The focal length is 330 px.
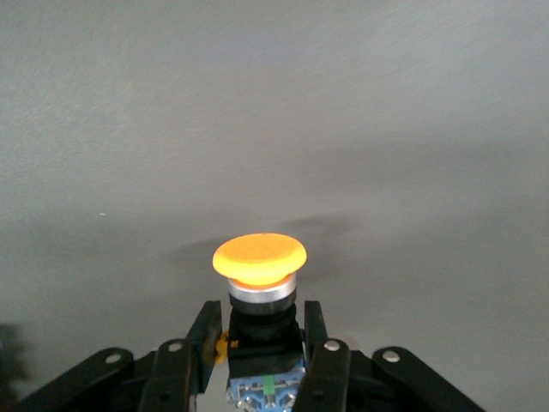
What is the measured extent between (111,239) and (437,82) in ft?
0.702

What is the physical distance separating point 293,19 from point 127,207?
14.2 cm

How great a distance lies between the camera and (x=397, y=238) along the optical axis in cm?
21.3

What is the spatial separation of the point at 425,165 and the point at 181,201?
15.0cm

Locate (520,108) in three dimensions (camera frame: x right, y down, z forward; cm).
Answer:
(14.8, -6.0, 20.0)

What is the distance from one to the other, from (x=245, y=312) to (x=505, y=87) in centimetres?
19.8

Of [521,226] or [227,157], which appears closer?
[227,157]

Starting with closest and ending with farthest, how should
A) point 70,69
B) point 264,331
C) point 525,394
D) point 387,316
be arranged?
point 264,331, point 70,69, point 387,316, point 525,394

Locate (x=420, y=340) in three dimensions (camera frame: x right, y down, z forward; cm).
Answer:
(10.1, 9.4, 23.2)

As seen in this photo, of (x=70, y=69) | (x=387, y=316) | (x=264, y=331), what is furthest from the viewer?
(x=387, y=316)

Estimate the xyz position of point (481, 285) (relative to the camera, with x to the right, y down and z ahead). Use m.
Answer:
(0.141, 0.054, 0.226)

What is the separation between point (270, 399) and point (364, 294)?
0.098 meters

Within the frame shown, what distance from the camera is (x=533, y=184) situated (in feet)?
0.695

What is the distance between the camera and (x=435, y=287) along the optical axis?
0.732ft

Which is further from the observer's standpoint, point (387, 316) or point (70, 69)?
point (387, 316)

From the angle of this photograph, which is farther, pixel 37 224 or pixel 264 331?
pixel 37 224

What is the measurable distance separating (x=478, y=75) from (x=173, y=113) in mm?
178

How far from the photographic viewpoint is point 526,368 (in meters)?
0.245

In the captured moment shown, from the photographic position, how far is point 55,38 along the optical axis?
0.564 ft

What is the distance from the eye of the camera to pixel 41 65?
0.175 m

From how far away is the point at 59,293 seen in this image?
0.204 meters

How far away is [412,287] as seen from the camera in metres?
0.222

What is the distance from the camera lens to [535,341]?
0.240 meters
